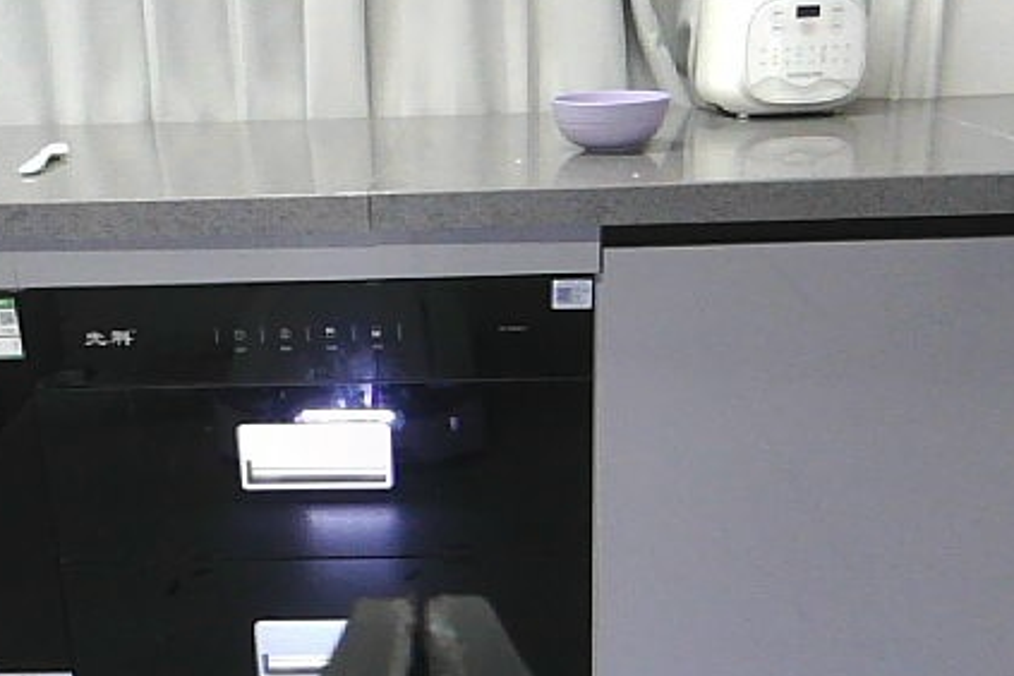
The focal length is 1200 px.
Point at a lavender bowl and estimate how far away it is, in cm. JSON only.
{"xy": [602, 121], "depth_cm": 130.4}
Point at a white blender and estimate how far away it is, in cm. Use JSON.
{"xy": [777, 41], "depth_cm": 150.7}
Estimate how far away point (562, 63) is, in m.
1.747
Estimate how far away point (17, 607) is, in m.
1.361
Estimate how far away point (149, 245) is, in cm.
120.1
